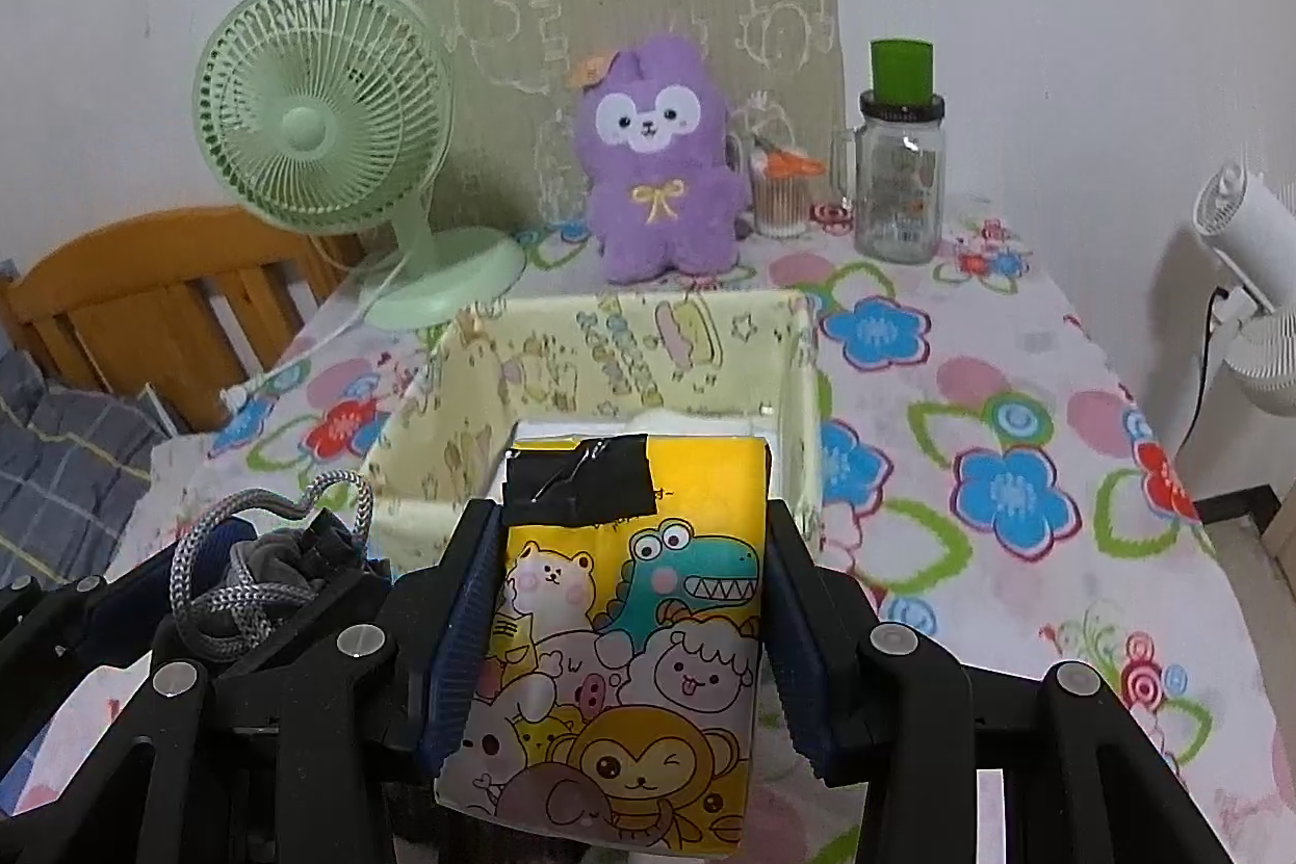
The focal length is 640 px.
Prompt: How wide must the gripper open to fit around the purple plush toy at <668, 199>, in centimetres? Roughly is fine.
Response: 12 centimetres

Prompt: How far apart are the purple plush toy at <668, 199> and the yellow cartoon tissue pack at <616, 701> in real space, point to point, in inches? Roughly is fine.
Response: 18 inches

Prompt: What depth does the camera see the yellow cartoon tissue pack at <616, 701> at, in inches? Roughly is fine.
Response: 4 inches

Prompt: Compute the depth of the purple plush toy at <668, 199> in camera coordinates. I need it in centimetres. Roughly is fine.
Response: 51 centimetres

